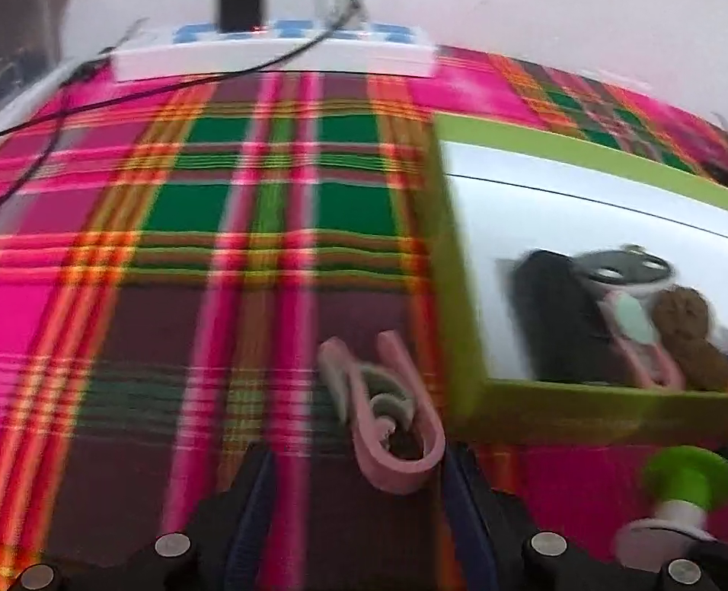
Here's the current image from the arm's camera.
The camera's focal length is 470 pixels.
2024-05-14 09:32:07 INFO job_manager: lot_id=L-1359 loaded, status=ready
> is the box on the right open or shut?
It's open, with a few items visible inside.
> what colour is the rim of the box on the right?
green
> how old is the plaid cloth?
Can't tell the cloth's age from a photo.
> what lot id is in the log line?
L-1359
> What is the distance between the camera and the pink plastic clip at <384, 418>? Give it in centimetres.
12.8 centimetres.
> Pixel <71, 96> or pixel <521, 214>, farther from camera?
Pixel <71, 96>.
